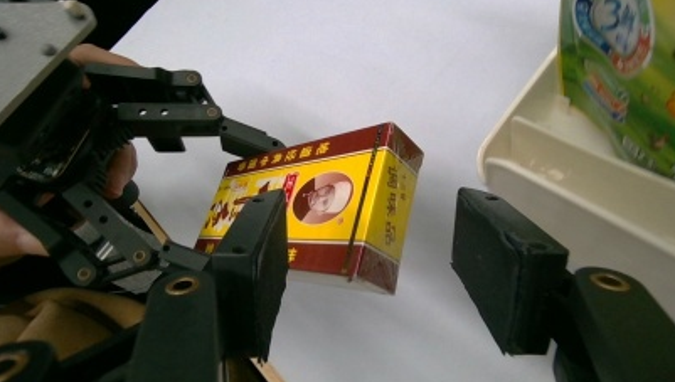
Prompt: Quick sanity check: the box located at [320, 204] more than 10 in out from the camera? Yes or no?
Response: no

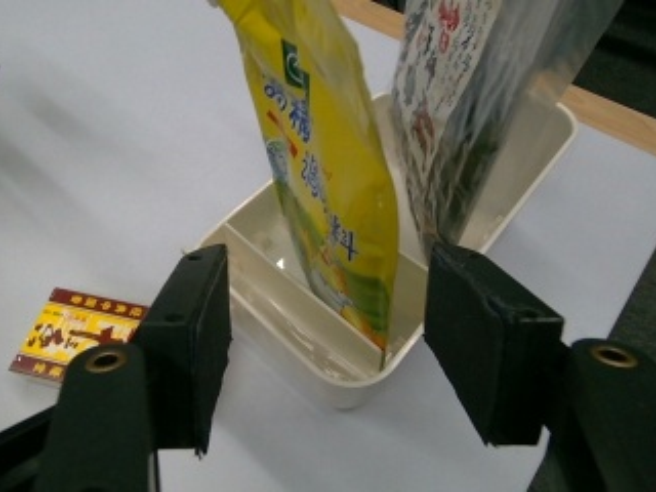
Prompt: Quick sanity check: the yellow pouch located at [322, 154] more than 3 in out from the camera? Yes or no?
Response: yes

